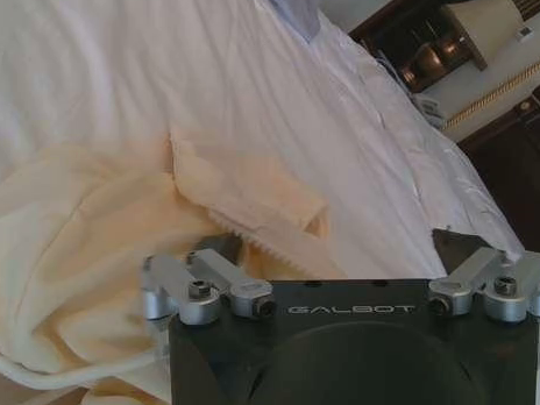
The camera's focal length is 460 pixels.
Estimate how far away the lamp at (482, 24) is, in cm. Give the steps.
Real size ≈ 32.6 cm
Opposite edges: (460, 39), (514, 4)
Apparent size = √((514 − 460)² + (39 − 4)²) = 64 px
Distance = focal length × real size ÷ apparent size = 460 × 32.6 ÷ 64 = 234.3 cm
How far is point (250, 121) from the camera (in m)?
0.523
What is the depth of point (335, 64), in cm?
120.5
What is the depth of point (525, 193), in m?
2.043
